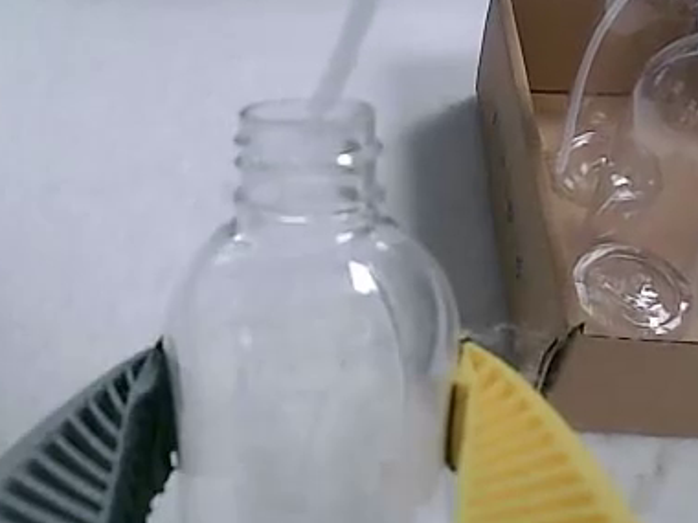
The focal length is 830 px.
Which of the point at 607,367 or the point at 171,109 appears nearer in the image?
the point at 607,367

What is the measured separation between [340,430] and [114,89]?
0.242m

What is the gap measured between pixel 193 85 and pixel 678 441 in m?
0.215

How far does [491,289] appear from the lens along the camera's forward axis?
0.910 ft

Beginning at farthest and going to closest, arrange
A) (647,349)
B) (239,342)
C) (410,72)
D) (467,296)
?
(410,72), (467,296), (647,349), (239,342)

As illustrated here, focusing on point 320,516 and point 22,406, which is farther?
point 22,406

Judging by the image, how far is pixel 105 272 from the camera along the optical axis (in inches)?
10.77

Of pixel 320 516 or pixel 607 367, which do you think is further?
pixel 607 367

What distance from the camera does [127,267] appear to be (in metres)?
0.275

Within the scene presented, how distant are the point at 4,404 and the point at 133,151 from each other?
11.0cm

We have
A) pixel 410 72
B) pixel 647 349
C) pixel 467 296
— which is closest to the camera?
pixel 647 349

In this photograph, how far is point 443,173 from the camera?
0.309 m

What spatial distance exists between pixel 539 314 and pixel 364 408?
117mm

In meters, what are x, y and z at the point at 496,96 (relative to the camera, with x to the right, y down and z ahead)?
(0.052, -0.058, 0.295)

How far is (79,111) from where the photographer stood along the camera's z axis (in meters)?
0.321

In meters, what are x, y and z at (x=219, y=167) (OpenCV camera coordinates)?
(-0.048, -0.035, 0.306)

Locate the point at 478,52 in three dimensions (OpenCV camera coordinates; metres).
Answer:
(0.055, -0.089, 0.354)

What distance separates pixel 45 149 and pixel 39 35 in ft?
0.240

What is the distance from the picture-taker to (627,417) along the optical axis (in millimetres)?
242

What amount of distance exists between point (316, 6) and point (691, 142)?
0.650ft

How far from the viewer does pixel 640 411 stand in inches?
9.43

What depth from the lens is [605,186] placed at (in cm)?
29.3

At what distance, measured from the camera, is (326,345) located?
0.419ft
